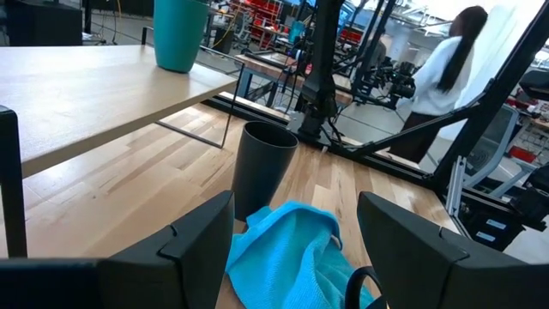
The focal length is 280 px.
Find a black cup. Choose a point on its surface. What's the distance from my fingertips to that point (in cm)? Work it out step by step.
Where the fingertips would meet: pixel (302, 205), depth ≈ 11.0 cm
Black cup: pixel (268, 147), depth ≈ 35.1 cm
Forward = object depth - fingertip depth = 35.1 - 11.0 = 24.1 cm
Right of the fingertips ≈ -2.1 cm
Down from the fingertips ≈ -3.1 cm
Distance = sqrt(forward^2 + right^2 + down^2) = sqrt(24.1^2 + (-2.1)^2 + (-3.1)^2) = 24.4 cm
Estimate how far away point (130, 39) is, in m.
3.892
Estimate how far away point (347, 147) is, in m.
0.762
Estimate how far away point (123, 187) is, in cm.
38.9
